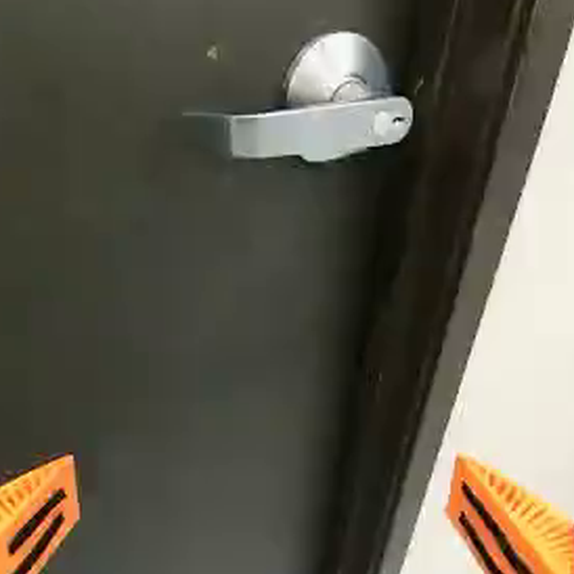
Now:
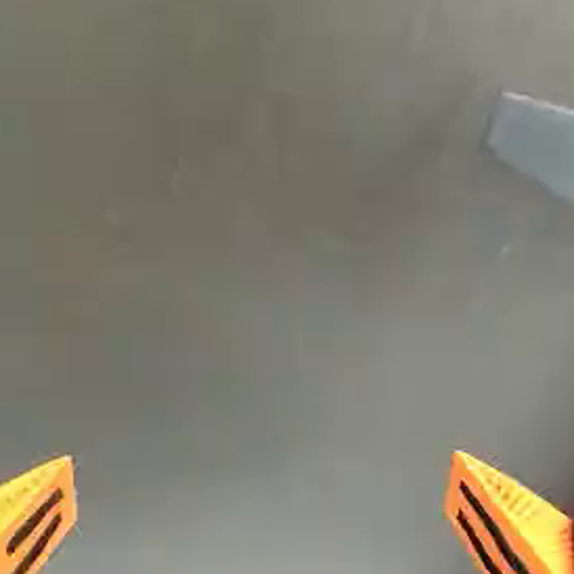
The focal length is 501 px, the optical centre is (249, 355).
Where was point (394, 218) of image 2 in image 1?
[164, 179]
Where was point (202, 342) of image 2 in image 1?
[91, 281]
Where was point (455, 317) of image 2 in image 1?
[220, 222]
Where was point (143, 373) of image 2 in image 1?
[64, 312]
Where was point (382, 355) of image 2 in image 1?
[192, 256]
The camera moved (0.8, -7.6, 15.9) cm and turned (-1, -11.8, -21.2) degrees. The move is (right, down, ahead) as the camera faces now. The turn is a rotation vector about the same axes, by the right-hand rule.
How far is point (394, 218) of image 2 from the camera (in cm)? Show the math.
Match in image 1: (164, 179)
Lens distortion: small
With the camera's turn undone = (164, 179) rotated by (1, 11.8, 21.2) degrees = (337, 169)
Shift in x = 337 - 394 = -57 px
Pixels from centre = 337 - 249 = 88 px
Depth = (focal length * move right - pixels from centre * move ahead) / shift = (501 * 0.8 - 88 * 15.9) / (-57) = (400.8 - 1399.2) / (-57) = -998.4 / (-57) = 17.5 cm
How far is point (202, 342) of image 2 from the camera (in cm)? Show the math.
Match in image 1: (91, 281)
Lens distortion: small
With the camera's turn undone = (91, 281) rotated by (1, 11.8, 21.2) degrees = (234, 243)
Shift in y = 243 - 342 = -99 px
Pixels from centre = 243 - 355 = -112 px
Depth = (focal length * move down - pixels from centre * move ahead) / shift = (501 * (-7.6) - (-112) * 15.9) / (-99) = (-3807.6 - (-1780.8)) / (-99) = -2026.8 / (-99) = 20.5 cm
